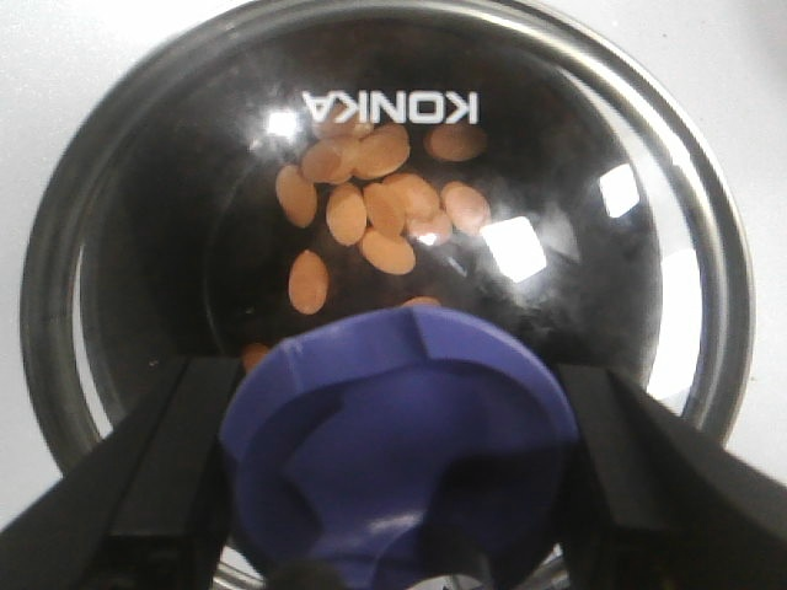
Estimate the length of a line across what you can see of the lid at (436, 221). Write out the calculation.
Real span ≈ 17.1 cm
Endpoints: (31, 240), (732, 208)
Apparent span = sqrt((732 - 31)^2 + (240 - 208)^2) = 702 px
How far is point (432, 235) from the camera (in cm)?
25.8
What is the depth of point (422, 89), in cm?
24.9
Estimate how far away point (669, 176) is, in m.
0.154
